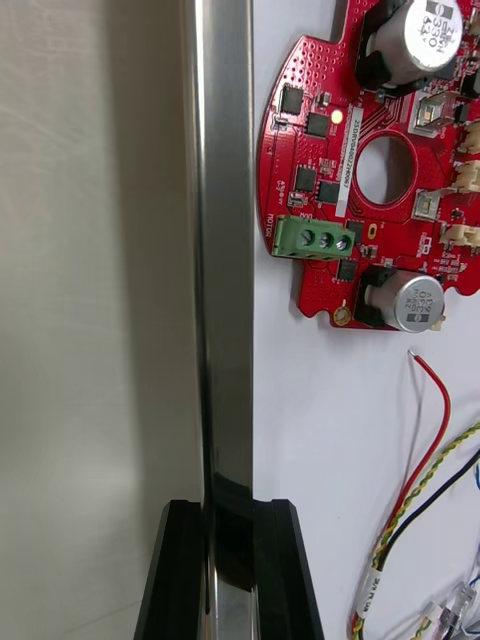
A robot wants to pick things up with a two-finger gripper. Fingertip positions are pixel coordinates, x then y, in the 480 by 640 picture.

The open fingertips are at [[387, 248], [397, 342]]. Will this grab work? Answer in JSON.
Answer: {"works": true}

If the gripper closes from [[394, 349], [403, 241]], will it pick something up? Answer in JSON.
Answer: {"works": true}

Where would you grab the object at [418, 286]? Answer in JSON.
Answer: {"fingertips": [[388, 356], [402, 235]]}

